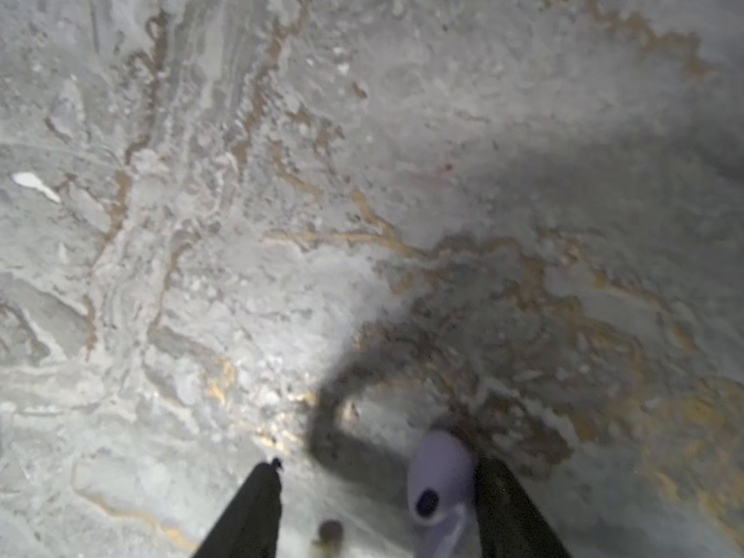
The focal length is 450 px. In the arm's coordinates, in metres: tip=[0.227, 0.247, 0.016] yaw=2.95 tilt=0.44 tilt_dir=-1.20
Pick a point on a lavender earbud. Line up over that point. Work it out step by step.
Lavender earbud: at (440, 472)
Spot straight below the gripper: (383, 463)
Gap right in the picture ≈ 0.014 m
Gap up in the picture ≈ 0.004 m
Picture right, in the arm's axes = (cos(yaw), sin(yaw)) = (cos(2.95), sin(2.95)) = (-0.982, 0.190)
Picture up, in the arm's axes = (-sin(yaw), cos(yaw)) = (-0.190, -0.982)
Move = gap right * picture right + gap up * picture up = 0.014 * (-0.982, 0.190) + 0.004 * (-0.190, -0.982) = (-0.015, -0.001) m
Goal = tip + move = (0.227, 0.247) + (-0.015, -0.001) = (0.212, 0.246) m
Length of the move = sqrt((-0.015)^2 + (-0.001)^2) = 0.015 m
Lined up before moving (within 0.02 m)? 0.015 < 0.02, so yes
